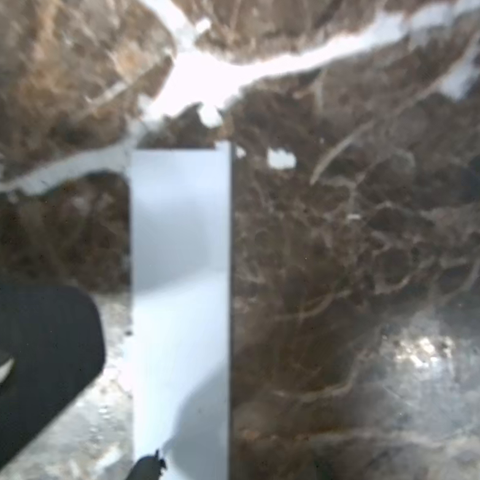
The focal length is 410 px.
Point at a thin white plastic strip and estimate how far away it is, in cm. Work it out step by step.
Location: (180, 183)
Edges: (130, 350), (230, 351)
Size in pixels = sqrt((230 - 130)^2 + (351 - 350)^2) = 100 px
True size: about 2.6 cm
Distance from the camera = focal length * true size / size in pixels = 410 * 2.6 / 100 = 10.7 cm
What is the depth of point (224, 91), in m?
0.098
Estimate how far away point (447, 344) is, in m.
0.097
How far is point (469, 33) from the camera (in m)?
0.090
